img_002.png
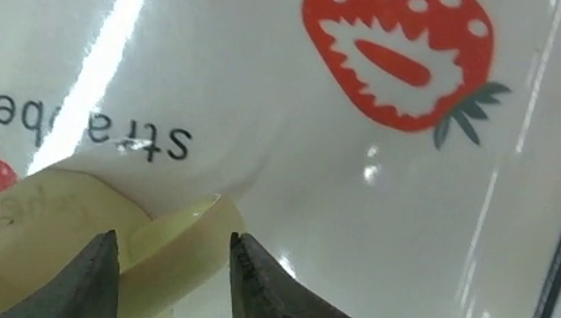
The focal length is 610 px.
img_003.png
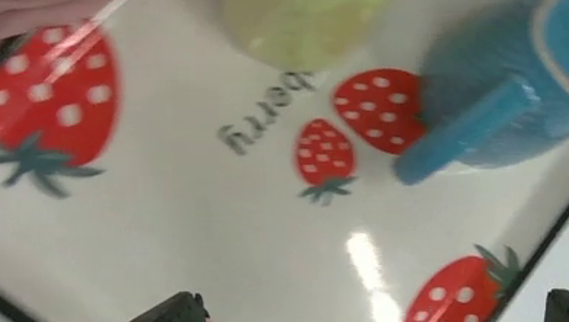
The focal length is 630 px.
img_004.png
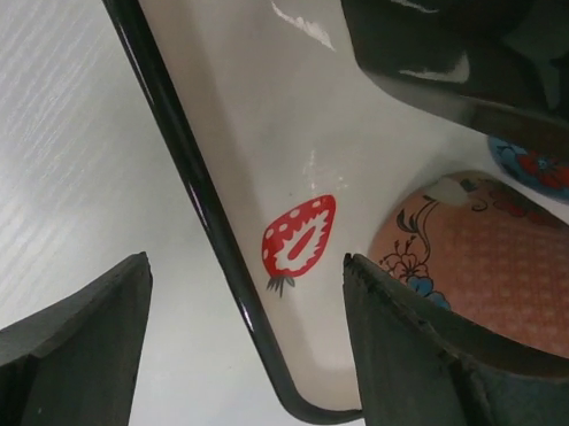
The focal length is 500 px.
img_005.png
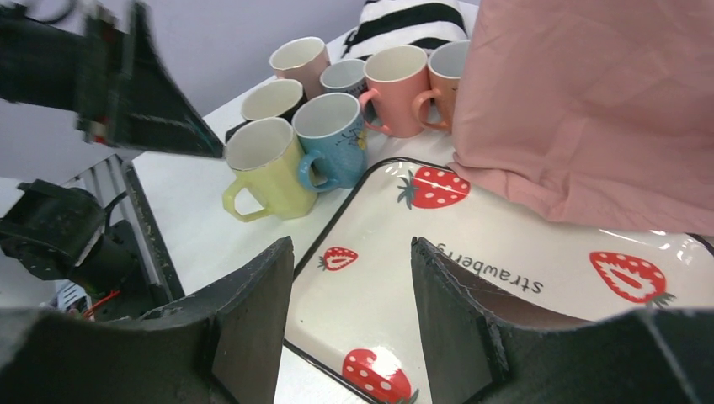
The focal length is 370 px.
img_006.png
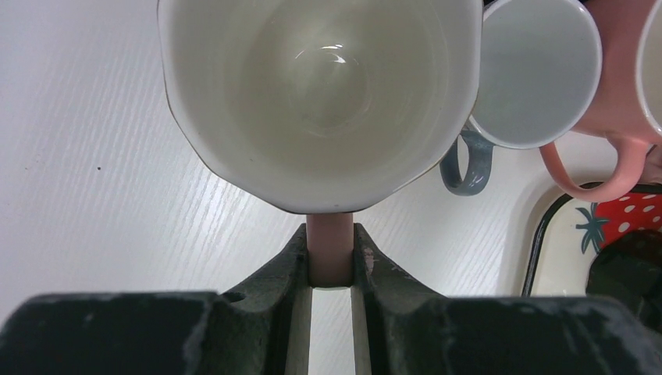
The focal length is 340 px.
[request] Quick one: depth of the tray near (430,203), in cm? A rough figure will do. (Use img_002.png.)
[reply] 21 centimetres
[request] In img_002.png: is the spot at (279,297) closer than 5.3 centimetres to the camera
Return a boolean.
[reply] false
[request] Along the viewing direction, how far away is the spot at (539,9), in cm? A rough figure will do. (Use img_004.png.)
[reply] 10 centimetres
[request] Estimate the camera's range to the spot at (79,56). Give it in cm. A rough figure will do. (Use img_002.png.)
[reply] 21 centimetres
